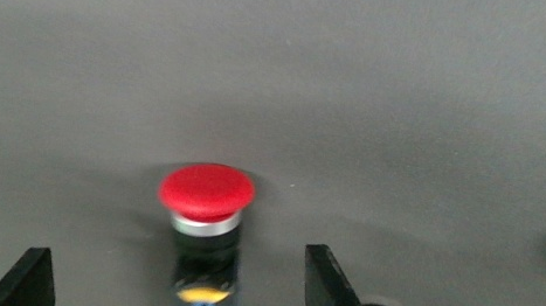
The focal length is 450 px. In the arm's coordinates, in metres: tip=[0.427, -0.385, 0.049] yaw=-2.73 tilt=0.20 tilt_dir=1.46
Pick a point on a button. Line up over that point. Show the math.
Button: pixel (207, 248)
Spot straight below the gripper: (191, 237)
Offset right in the picture: about 0.007 m
Offset up in the picture: about -0.005 m
Picture right, in the arm's axes = (cos(yaw), sin(yaw)) = (cos(-2.73), sin(-2.73)) = (-0.916, -0.400)
Picture up, in the arm's axes = (-sin(yaw), cos(yaw)) = (0.400, -0.916)
Move = offset right * picture right + offset up * picture up = 0.007 * (-0.916, -0.400) + (-0.005) * (0.400, -0.916) = (-0.008, 0.002) m
New position = tip + move = (0.427, -0.385) + (-0.008, 0.002) = (0.419, -0.383) m
Length of the move = sqrt((-0.008)^2 + 0.002^2) = 0.008 m
Lined up before the move (within 0.02 m)? 0.008 < 0.02, so yes
